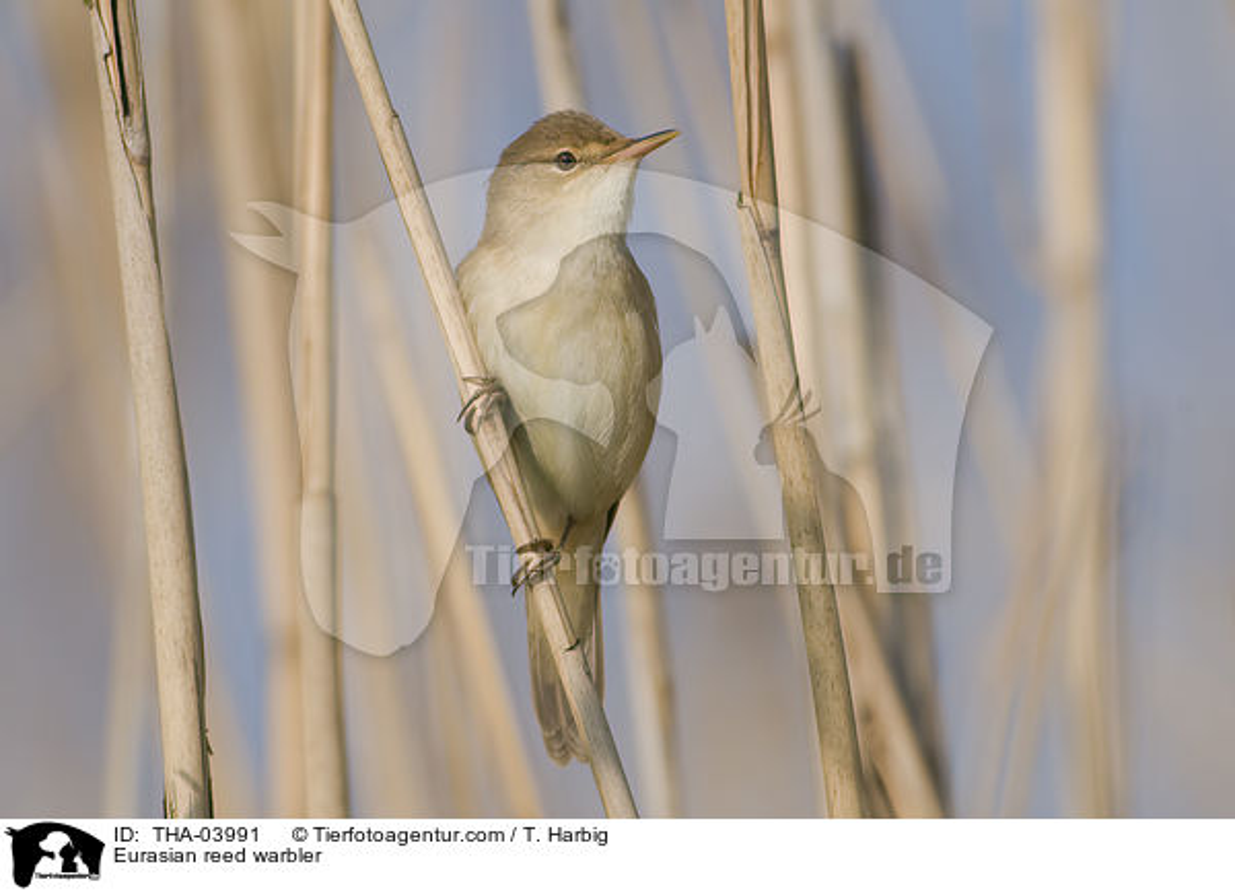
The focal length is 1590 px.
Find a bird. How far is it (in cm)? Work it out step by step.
Position in the image: (569, 359)
Opposite edges: (562, 112), (581, 760)
Apparent span = √((581 − 562)² + (760 − 112)²) = 648 px
Physical span ≈ 12.0 cm
Distance = focal length × physical span / apparent span = 1590 × 12.0 / 648 = 29.4 cm
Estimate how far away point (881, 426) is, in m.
0.296
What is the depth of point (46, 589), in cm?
30.4
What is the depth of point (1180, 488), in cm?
30.3
